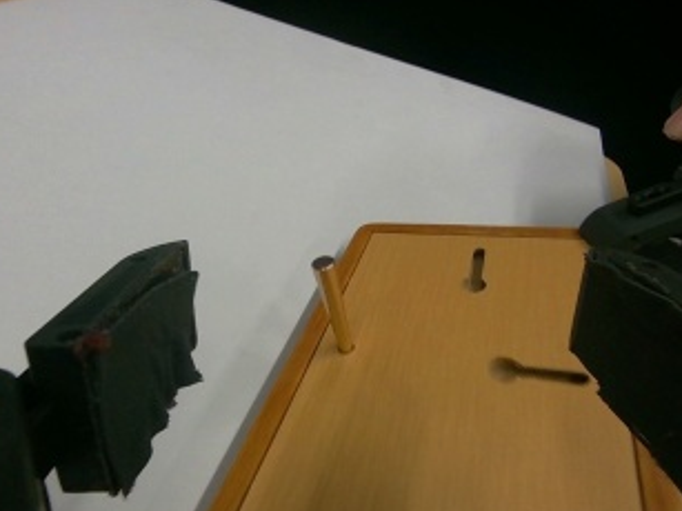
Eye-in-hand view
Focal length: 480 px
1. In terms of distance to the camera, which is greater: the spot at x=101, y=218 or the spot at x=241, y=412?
That would be the spot at x=101, y=218.
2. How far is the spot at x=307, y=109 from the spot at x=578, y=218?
It's about 211 mm.
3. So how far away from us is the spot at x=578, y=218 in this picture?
The depth is 337 mm.
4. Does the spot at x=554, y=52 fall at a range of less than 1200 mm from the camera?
yes
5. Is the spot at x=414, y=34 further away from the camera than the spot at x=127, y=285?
yes
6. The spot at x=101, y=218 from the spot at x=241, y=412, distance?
About 126 mm.
